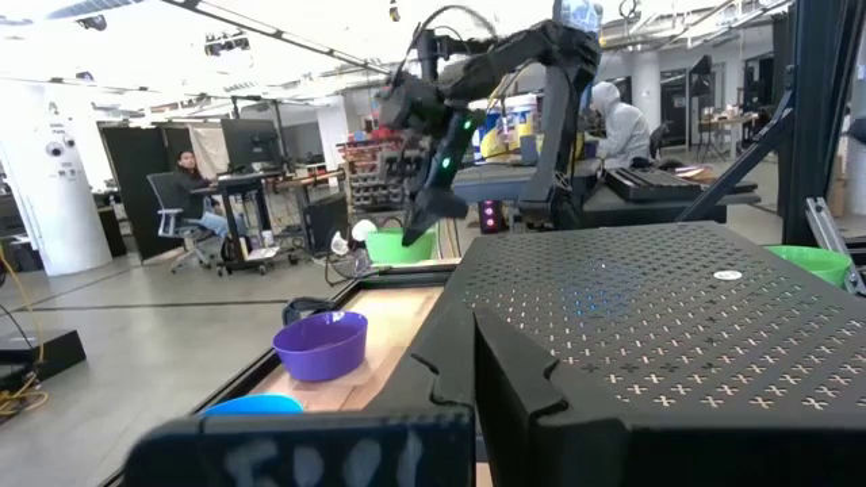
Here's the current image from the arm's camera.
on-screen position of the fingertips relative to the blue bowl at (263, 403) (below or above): Above
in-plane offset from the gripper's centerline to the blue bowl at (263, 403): Left 17.0 centimeters, then down 21.4 centimeters
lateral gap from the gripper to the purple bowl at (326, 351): Left 12.6 centimeters
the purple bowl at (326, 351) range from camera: 45.6 centimeters
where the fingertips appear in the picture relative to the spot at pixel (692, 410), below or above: Above
